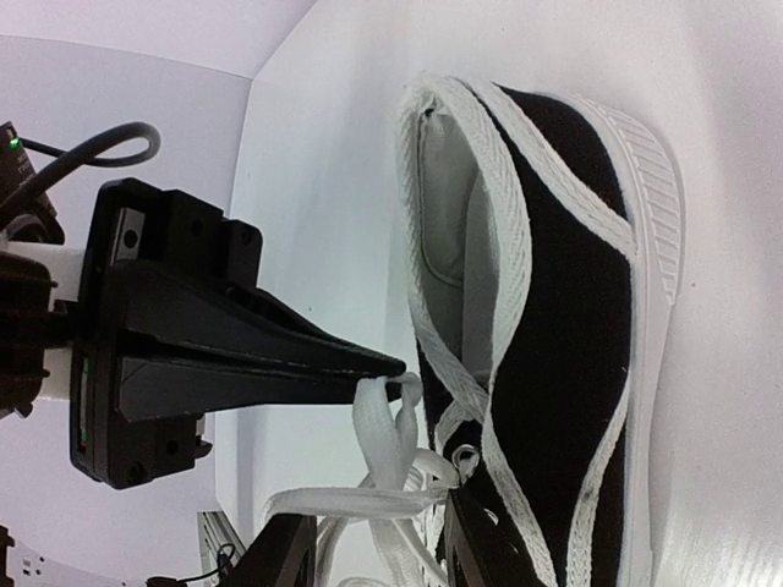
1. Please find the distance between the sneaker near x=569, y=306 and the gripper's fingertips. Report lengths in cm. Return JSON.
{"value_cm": 6.5}
